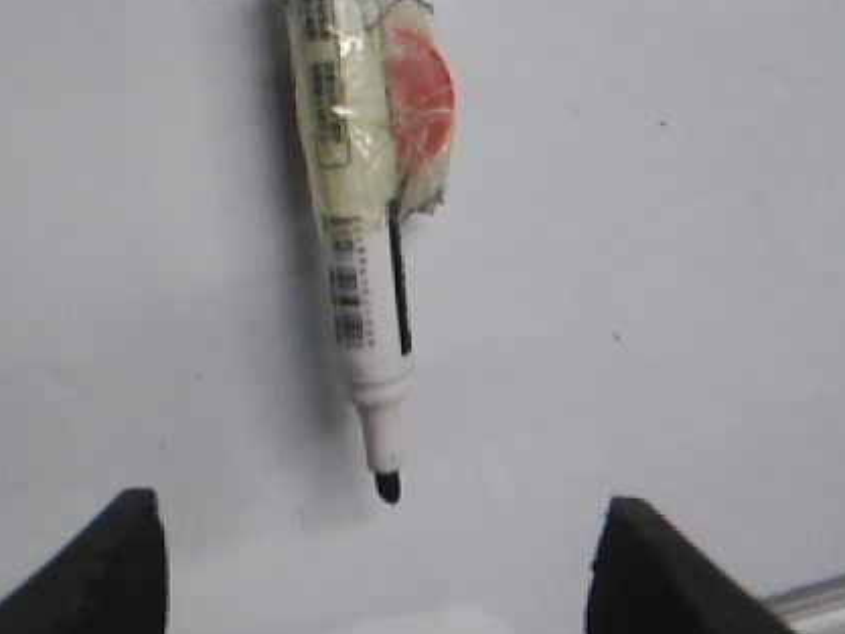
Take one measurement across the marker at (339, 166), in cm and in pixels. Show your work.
Physical span ≈ 1.5 cm
Opposite edges: (308, 170), (396, 160)
Span in pixels = √((396 - 308)² + (170 - 160)²) = 89 px
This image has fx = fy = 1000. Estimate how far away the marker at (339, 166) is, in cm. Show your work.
Depth = focal length × physical span / span in pixels = 1000 × 1.5 / 89 = 16.9 cm
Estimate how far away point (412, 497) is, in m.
0.213
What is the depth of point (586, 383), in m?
0.217
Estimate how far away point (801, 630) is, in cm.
24.8
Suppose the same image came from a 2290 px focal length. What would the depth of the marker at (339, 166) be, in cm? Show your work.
Depth = focal length × physical span / span in pixels = 2290 × 1.5 / 89 = 38.6 cm
